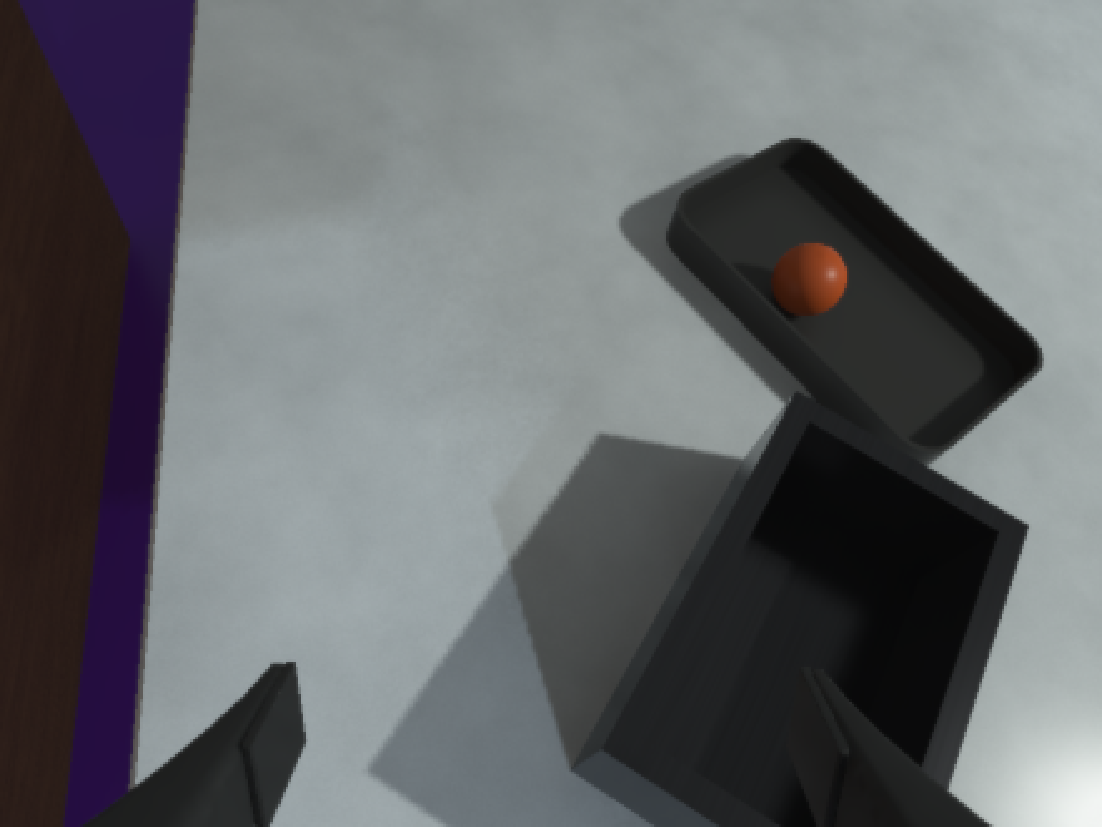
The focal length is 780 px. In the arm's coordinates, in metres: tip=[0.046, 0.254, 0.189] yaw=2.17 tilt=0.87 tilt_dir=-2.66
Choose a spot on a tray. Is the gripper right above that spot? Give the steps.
Tray: at (815, 595)
Spot straight below the gripper: (498, 770)
Error right in the picture ≈ 0.100 m
Error up in the picture ≈ 0.055 m
Picture right, in the arm's axes = (cos(yaw), sin(yaw)) = (cos(2.17), sin(2.17)) = (-0.564, 0.826)
Picture up, in the arm's axes = (-sin(yaw), cos(yaw)) = (-0.826, -0.564)
Move = error right * picture right + error up * picture up = 0.100 * (-0.564, 0.826) + 0.055 * (-0.826, -0.564) = (-0.102, 0.052) m
New position = tip + move = (0.046, 0.254) + (-0.102, 0.052) = (-0.056, 0.306) m
Distance to move = sqrt((-0.102)^2 + 0.052^2) = 0.114 m
Lined up (within 0.02 m)? 0.114 >= 0.02, so no
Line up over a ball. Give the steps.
Ball: at (810, 279)
Spot straight below the gripper: (498, 770)
Error right in the picture ≈ 0.104 m
Error up in the picture ≈ 0.166 m
Picture right, in the arm's axes = (cos(yaw), sin(yaw)) = (cos(2.17), sin(2.17)) = (-0.564, 0.826)
Picture up, in the arm's axes = (-sin(yaw), cos(yaw)) = (-0.826, -0.564)
Move = error right * picture right + error up * picture up = 0.104 * (-0.564, 0.826) + 0.166 * (-0.826, -0.564) = (-0.196, -0.008) m
New position = tip + move = (0.046, 0.254) + (-0.196, -0.008) = (-0.150, 0.246) m
Distance to move = sqrt((-0.196)^2 + (-0.008)^2) = 0.196 m
Lined up before moving (within 0.02 m)? 0.196 >= 0.02, so no
